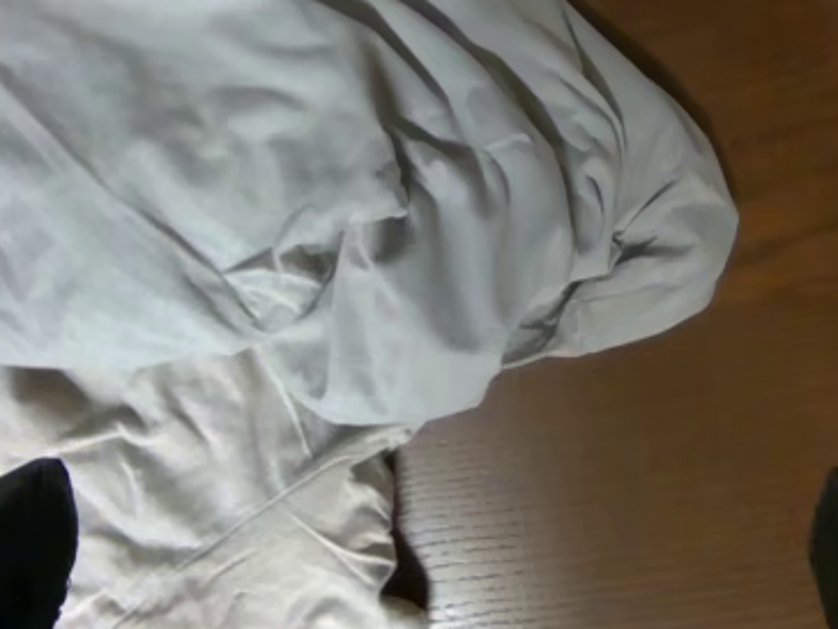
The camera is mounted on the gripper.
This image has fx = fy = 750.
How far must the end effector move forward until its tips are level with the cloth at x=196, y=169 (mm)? 222 millimeters
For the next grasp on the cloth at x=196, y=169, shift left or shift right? left
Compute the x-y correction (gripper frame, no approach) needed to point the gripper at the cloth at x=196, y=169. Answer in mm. left: 103 millimeters / down: 27 millimeters
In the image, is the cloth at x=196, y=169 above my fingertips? yes
